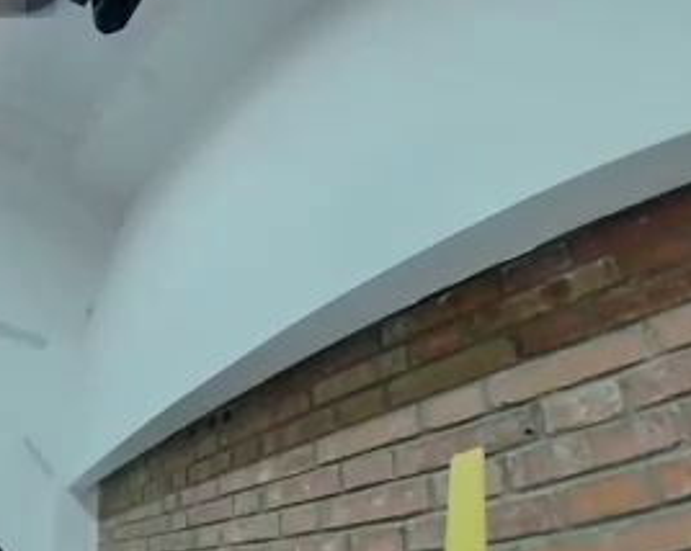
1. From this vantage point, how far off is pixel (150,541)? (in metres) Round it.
1.05
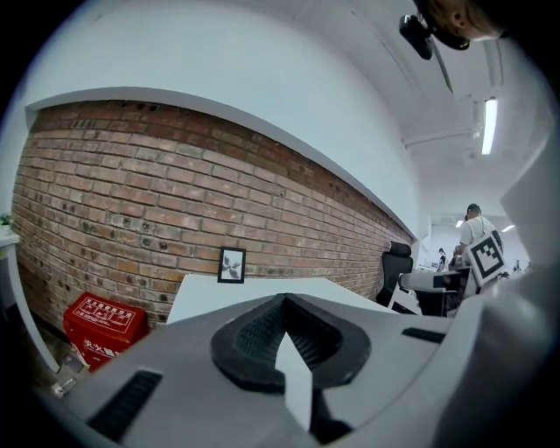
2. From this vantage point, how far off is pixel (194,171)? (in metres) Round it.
0.47
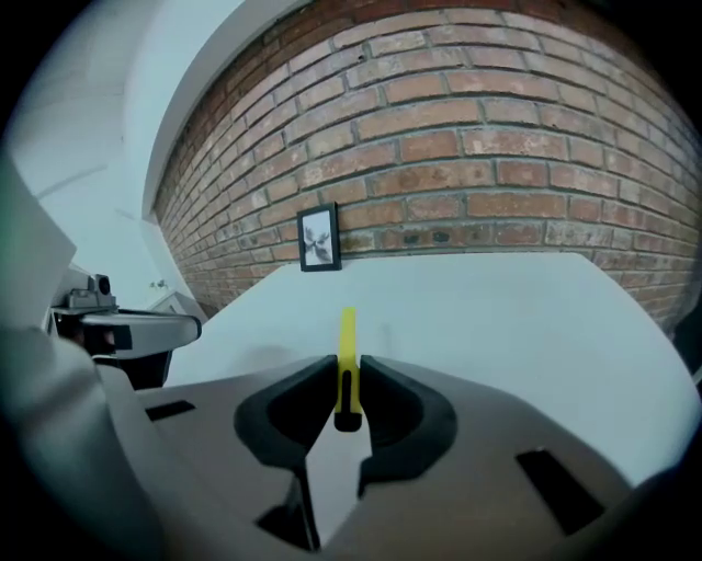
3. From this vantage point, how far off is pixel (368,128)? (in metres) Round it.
0.25
